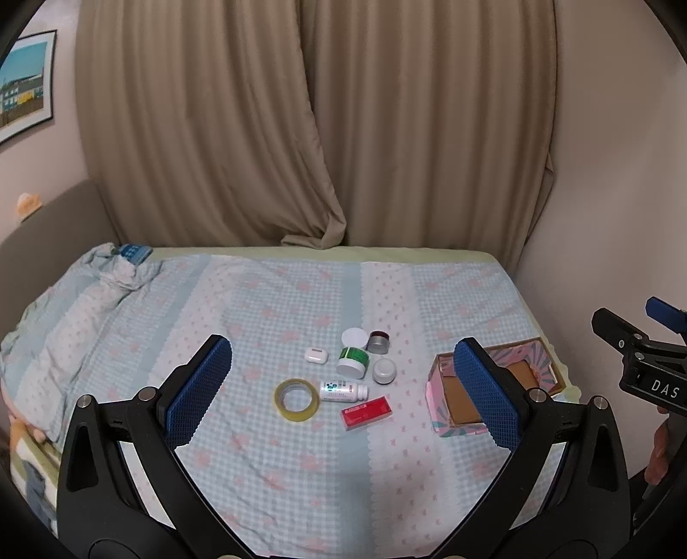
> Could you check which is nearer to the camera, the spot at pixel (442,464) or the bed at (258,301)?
the spot at pixel (442,464)
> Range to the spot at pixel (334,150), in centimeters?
87.8 centimeters
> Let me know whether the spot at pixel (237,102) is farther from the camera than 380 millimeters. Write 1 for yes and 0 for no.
1
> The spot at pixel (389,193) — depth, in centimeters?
97.6 centimeters
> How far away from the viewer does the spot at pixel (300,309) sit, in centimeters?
84.8 centimeters
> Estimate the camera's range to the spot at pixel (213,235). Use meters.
0.998 meters
